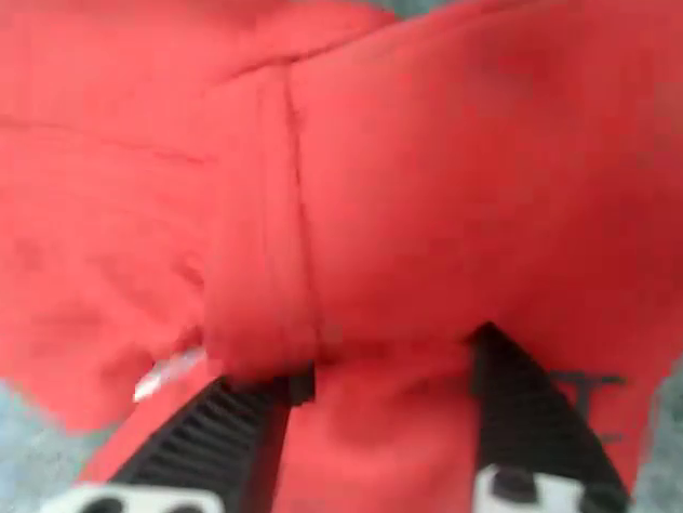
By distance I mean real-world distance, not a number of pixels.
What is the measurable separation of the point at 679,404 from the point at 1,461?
22.0 cm

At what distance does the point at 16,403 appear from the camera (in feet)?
0.554

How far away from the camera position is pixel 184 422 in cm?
9.3

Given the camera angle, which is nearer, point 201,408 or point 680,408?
point 201,408

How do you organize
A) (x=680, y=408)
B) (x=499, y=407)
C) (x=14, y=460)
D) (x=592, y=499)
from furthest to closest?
(x=14, y=460)
(x=680, y=408)
(x=499, y=407)
(x=592, y=499)

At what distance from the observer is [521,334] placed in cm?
11.9

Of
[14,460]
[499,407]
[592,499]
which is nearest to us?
[592,499]

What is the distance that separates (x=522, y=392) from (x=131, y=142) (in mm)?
121

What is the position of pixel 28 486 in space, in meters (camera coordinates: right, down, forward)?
(-0.112, 0.082, 0.174)

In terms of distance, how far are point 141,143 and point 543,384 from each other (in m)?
0.121

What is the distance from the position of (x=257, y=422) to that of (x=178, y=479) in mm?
19

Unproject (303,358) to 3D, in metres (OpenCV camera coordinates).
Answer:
(-0.010, 0.026, 0.125)

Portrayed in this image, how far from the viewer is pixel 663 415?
132 mm

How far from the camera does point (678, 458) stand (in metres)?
0.133

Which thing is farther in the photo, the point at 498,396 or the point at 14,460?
the point at 14,460

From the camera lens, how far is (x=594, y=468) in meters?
0.079

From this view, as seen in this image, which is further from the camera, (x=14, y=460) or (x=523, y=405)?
(x=14, y=460)

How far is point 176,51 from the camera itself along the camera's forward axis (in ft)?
0.438

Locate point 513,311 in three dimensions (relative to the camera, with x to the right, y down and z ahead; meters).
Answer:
(0.042, 0.013, 0.119)

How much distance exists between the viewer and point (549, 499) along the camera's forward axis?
7.3 cm

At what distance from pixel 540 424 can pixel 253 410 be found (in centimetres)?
5.5

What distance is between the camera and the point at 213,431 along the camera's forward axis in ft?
0.303

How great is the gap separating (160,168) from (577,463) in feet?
0.403
